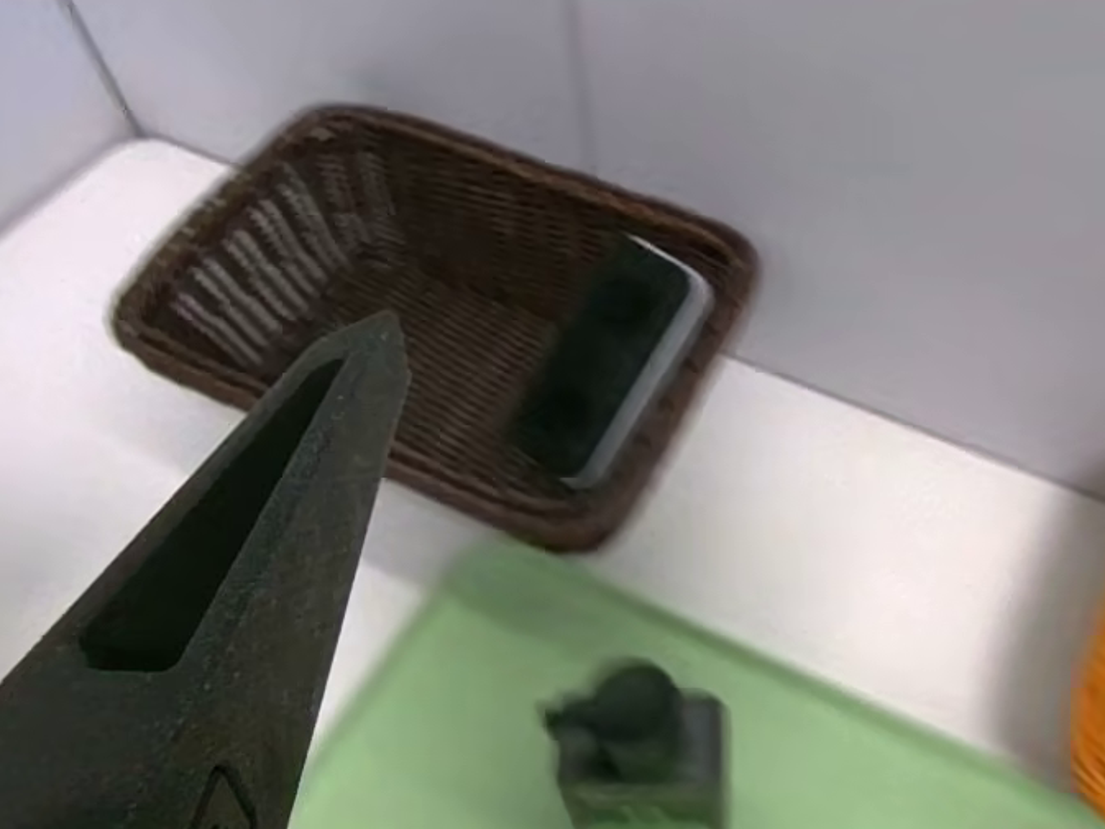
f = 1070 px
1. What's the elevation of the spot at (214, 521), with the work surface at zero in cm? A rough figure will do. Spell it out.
Forty-two centimetres
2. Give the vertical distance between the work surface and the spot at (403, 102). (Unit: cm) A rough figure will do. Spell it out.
Twelve centimetres
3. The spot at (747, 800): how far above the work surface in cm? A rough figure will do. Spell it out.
Zero centimetres
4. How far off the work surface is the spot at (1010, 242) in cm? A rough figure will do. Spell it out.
Sixteen centimetres
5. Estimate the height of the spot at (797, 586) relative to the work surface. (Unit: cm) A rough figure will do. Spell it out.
Zero centimetres
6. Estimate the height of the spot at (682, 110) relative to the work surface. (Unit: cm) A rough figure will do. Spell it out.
Seventeen centimetres
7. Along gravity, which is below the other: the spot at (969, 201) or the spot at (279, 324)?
The spot at (279, 324)
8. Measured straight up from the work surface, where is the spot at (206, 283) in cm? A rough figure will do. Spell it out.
Eight centimetres
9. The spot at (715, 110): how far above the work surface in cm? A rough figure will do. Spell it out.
Eighteen centimetres
